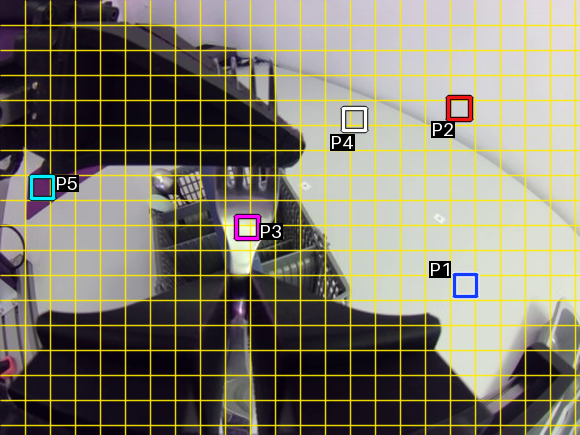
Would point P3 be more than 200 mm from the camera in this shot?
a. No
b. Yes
a
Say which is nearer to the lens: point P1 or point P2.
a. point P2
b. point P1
b
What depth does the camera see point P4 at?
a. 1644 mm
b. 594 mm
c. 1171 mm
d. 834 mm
b
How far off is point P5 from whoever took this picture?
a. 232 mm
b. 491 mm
b
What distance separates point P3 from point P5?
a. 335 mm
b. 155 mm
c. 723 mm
c
